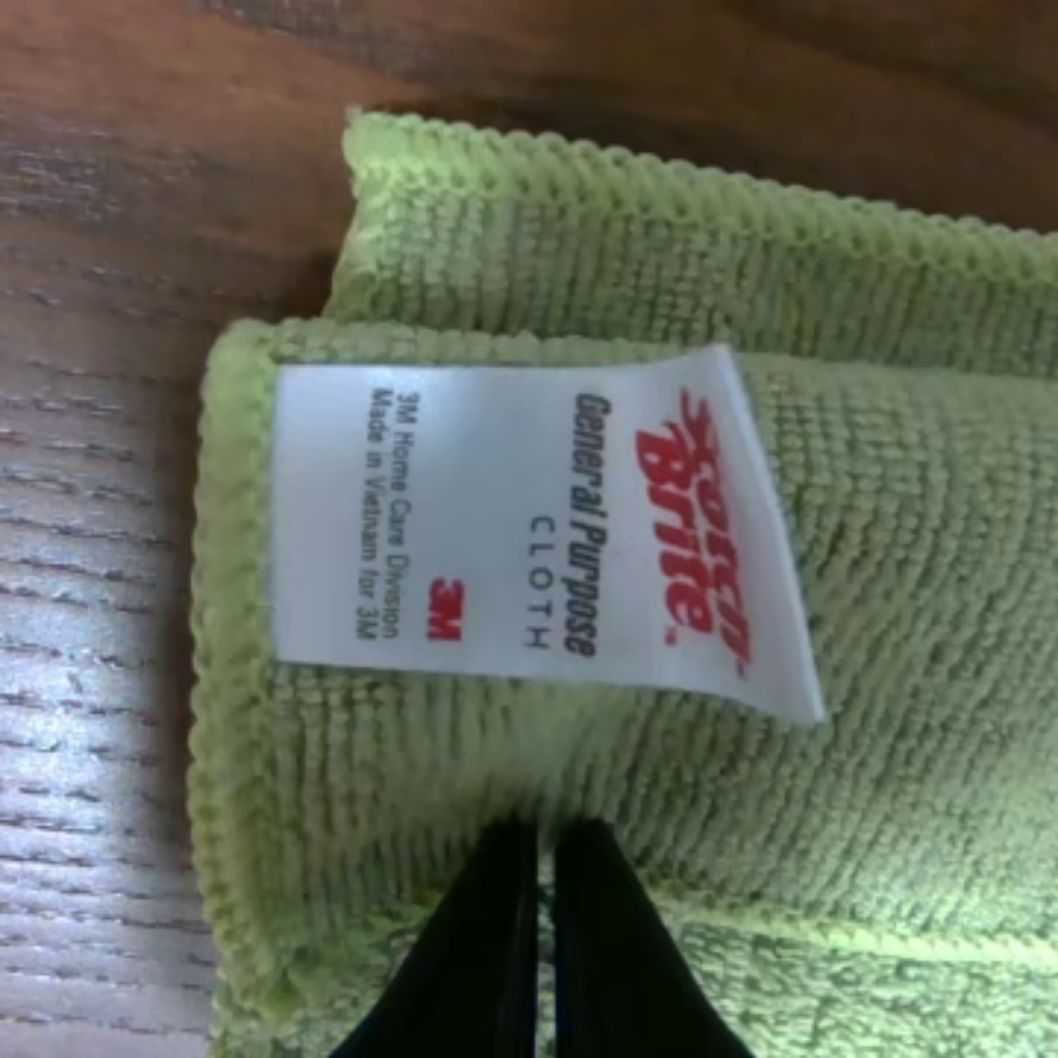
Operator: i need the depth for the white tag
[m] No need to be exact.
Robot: Roughly 0.08 meters.
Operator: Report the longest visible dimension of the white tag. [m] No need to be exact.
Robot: Somewhere around 0.04 meters.
